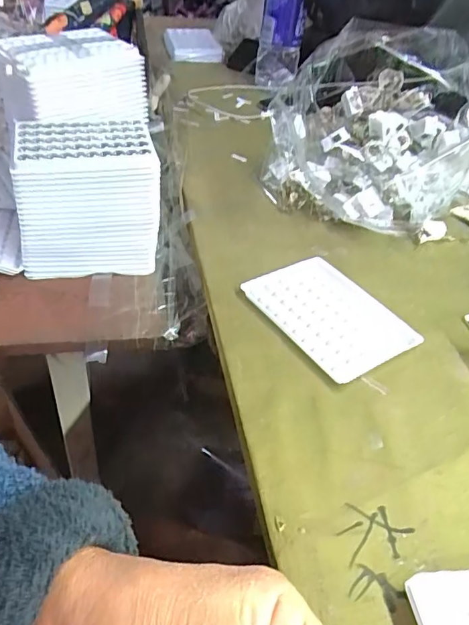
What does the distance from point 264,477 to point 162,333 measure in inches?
7.41

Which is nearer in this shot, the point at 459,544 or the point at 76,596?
the point at 76,596

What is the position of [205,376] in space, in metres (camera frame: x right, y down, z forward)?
(-0.068, 0.148, 1.151)

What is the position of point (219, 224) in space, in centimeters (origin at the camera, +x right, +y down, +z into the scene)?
(-1.7, -9.2, 53.8)

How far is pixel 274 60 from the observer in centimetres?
78.4

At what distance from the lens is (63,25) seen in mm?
576

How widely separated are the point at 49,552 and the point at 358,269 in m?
0.384

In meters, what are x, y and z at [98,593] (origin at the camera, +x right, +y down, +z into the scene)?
(-0.052, 0.107, 0.184)

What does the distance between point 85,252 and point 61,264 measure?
0.089ft

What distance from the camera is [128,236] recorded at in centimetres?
49.7

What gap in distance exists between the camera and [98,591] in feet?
0.608

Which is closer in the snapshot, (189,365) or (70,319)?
(70,319)

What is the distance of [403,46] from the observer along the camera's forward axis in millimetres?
561

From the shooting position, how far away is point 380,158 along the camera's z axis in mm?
523

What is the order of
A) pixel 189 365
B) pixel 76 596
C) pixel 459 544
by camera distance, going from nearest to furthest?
pixel 76 596
pixel 459 544
pixel 189 365

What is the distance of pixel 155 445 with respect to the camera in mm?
955

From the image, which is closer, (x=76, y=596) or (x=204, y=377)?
(x=76, y=596)

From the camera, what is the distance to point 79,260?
50.0 centimetres

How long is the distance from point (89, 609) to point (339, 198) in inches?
17.79

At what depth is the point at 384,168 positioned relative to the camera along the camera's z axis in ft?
1.732

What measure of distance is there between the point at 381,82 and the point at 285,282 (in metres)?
0.266

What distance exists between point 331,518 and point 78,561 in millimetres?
159

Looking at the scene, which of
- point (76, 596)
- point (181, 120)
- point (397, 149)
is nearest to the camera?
point (76, 596)
